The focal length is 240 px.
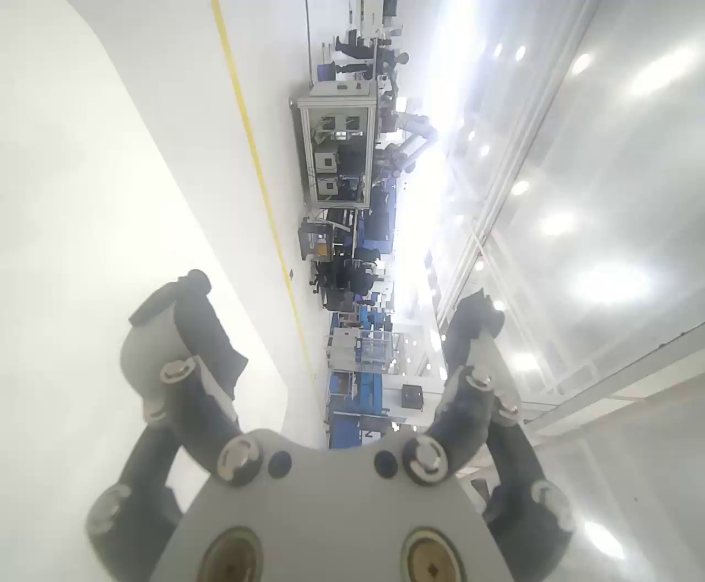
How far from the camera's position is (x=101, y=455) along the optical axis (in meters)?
0.252

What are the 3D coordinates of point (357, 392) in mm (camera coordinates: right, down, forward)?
(482, 2738, 6520)

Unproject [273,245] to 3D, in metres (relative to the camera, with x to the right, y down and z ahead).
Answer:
(-0.638, -0.423, 2.382)

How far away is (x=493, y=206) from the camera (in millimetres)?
5422

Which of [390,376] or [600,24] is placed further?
[390,376]

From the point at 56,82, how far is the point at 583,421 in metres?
6.917

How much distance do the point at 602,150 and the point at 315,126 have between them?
4.159 m

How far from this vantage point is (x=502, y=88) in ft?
16.042

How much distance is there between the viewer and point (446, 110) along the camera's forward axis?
5111 mm

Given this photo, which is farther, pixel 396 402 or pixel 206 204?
pixel 396 402

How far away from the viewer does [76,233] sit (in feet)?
0.719

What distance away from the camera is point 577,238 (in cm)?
396.2

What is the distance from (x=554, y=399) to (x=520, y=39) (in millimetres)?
6725

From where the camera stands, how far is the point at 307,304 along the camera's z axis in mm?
3874

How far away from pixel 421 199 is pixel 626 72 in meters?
3.023

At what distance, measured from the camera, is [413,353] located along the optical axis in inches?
271.91

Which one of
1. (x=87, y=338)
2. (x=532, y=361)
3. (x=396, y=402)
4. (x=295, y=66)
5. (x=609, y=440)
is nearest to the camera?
(x=87, y=338)

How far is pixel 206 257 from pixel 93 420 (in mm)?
242

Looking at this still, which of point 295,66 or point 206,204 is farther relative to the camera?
point 295,66

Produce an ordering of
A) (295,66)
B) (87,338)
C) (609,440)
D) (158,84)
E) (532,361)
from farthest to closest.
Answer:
(532,361), (609,440), (295,66), (158,84), (87,338)

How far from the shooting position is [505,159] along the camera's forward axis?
491.1 centimetres

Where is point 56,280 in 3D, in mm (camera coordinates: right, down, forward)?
(-238, -7, 207)

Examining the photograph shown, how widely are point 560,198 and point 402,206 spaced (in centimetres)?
262.7
